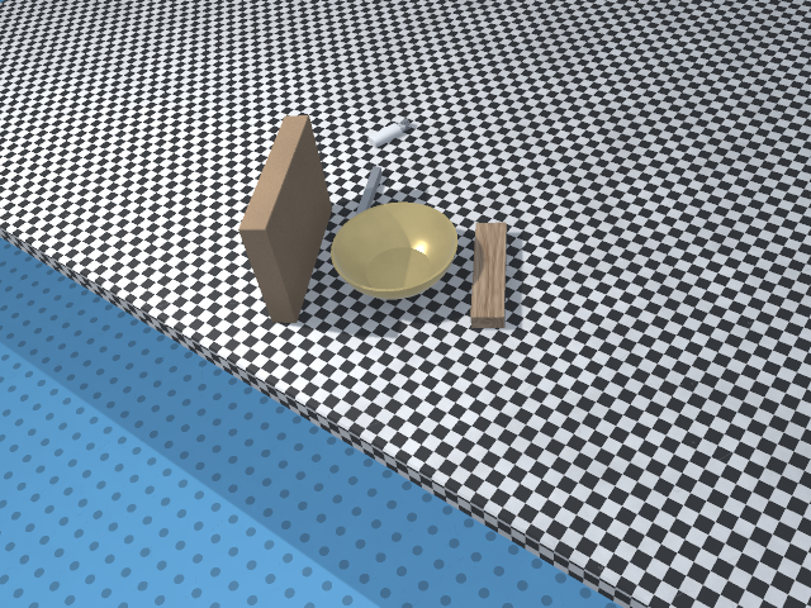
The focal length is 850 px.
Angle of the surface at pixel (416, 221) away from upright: 30°
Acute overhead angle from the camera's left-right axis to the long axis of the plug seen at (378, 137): 35°
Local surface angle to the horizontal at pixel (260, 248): 90°
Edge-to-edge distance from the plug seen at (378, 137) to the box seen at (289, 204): 11.0 cm
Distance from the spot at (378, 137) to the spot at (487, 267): 25.9 cm
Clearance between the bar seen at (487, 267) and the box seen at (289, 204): 16.3 cm
